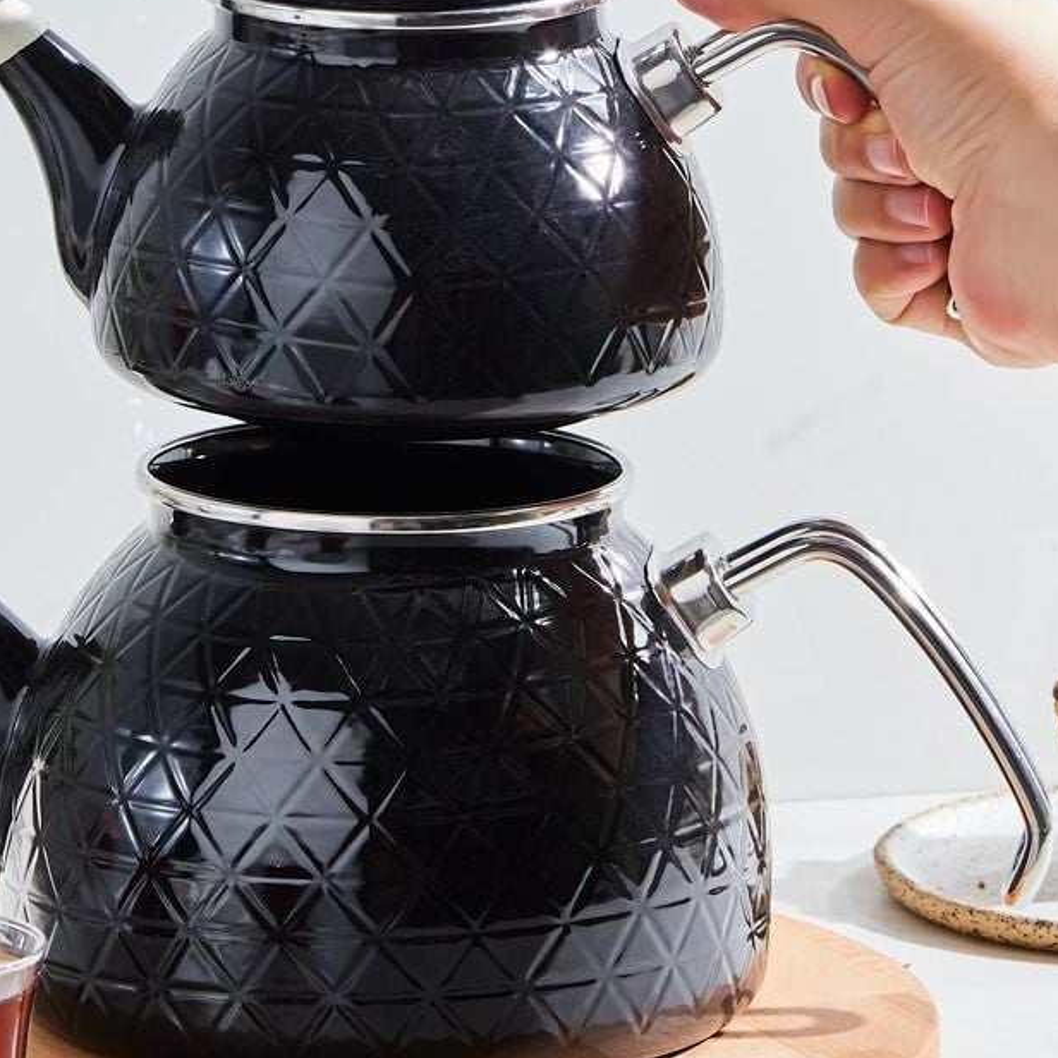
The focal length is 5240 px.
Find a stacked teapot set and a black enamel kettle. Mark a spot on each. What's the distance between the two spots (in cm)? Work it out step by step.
Stacked teapot set: at (387, 521), depth ≈ 124.7 cm
Black enamel kettle: at (394, 158), depth ≈ 124.0 cm
Difference in the image plane ≈ 8.6 cm
Depth difference = 124.7 - 124.0 = 0.7 cm
Straight-line distance = √(difference in the image plane² + depth difference²) = √(8.6² + 0.7²) = 8.6 cm
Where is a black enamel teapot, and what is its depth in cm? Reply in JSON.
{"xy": [375, 754], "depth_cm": 122.4}
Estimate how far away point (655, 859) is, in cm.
124.7
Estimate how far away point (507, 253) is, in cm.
123.8
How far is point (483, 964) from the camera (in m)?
1.226
